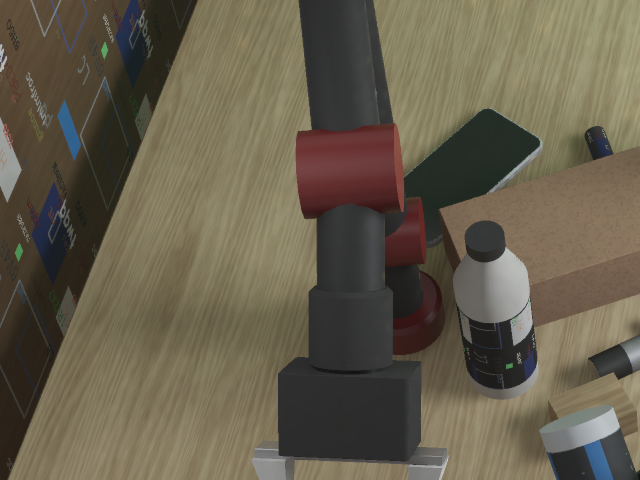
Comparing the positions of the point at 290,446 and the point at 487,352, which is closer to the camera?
the point at 290,446

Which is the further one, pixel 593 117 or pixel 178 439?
pixel 593 117

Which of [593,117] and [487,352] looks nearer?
[487,352]

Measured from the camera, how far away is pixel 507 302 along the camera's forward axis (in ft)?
5.101

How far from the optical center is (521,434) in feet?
5.343

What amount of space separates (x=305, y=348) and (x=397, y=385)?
19.91 inches

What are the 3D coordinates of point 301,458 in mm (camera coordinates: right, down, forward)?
(-11, 133, 1244)

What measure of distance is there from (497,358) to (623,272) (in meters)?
0.140

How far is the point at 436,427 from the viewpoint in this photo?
1.644 metres

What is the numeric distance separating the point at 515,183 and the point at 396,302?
0.651ft

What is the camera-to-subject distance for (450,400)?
5.441 ft

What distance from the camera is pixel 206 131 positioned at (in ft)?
6.171

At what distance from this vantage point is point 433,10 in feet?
6.344

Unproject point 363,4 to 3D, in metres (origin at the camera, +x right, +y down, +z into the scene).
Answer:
(0.027, -0.146, 1.271)

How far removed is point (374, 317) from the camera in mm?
1217

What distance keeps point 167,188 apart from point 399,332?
0.969 feet

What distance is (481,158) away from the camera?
1.801m
